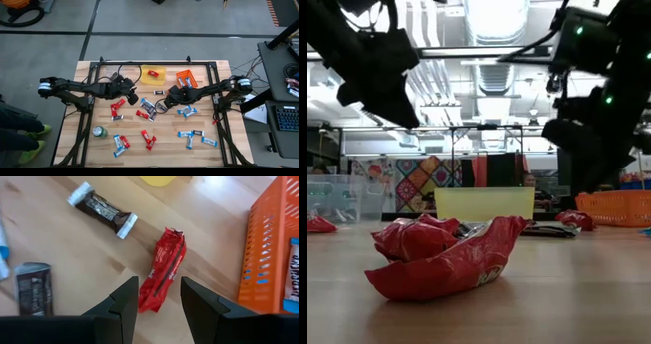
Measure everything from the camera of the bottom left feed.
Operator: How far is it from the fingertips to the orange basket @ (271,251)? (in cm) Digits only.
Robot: 9.9
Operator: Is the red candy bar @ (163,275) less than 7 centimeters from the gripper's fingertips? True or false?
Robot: True.
